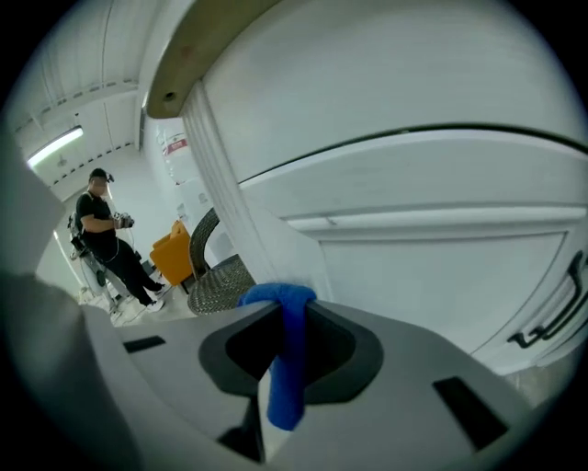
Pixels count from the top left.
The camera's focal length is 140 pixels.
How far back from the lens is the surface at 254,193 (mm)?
95 millimetres

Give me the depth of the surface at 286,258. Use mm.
120 millimetres

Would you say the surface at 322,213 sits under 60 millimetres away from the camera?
nope

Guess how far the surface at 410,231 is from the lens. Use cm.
6.0 centimetres

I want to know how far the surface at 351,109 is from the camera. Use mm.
44 millimetres

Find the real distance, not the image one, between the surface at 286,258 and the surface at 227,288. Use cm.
45.2 centimetres

